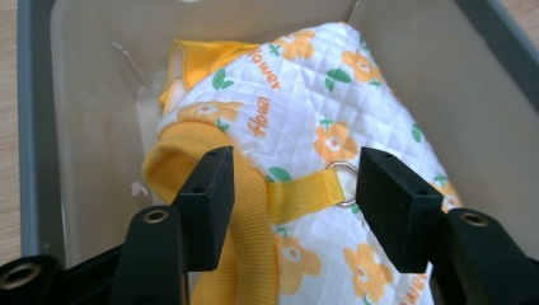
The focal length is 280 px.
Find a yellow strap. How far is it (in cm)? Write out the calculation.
Location: (298, 197)
Edge pixels: (300, 177), (308, 212)
Span in pixels = sqrt((308 - 300)^2 + (212 - 177)^2) = 36 px
Real span: about 1.7 cm
Distance from the camera = focal length * real span / span in pixels = 280 * 1.7 / 36 = 13.2 cm
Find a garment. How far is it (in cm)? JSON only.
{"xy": [296, 102], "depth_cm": 16.0}
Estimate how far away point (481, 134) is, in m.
0.14
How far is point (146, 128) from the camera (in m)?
0.18
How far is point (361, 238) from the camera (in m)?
0.15
